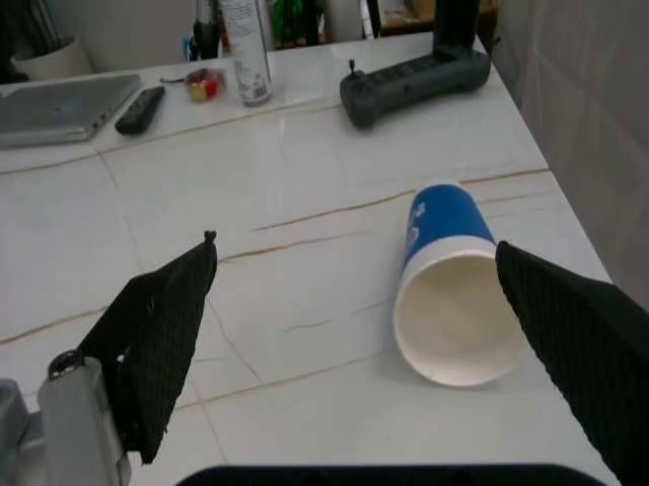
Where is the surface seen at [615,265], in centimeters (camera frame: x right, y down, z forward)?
(86.7, 4.8, 95.8)

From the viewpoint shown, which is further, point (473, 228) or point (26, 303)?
point (26, 303)

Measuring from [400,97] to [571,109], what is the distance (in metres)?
1.052

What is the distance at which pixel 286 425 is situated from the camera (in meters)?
0.230

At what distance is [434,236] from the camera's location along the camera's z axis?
0.704ft

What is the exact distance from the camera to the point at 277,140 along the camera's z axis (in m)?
0.461

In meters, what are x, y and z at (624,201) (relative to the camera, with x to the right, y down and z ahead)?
(0.866, -0.091, 0.928)

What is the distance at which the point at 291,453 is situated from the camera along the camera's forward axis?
0.220 meters

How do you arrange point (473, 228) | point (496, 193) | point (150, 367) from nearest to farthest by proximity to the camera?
point (150, 367), point (473, 228), point (496, 193)

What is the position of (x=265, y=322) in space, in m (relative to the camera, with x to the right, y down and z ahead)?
(-0.050, 0.051, 0.284)

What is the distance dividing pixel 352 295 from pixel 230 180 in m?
0.214

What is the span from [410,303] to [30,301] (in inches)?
14.99

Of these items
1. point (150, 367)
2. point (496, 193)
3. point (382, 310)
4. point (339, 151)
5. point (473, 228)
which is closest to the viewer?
point (150, 367)

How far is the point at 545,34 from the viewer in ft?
4.145

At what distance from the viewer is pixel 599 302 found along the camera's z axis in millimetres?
79

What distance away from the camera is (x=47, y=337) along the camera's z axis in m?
0.304

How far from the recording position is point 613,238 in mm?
968

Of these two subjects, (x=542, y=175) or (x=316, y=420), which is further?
(x=542, y=175)

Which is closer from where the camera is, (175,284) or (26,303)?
(175,284)

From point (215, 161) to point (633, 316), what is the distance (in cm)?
44.6

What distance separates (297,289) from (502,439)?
7.06 inches

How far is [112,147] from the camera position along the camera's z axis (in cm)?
51.3
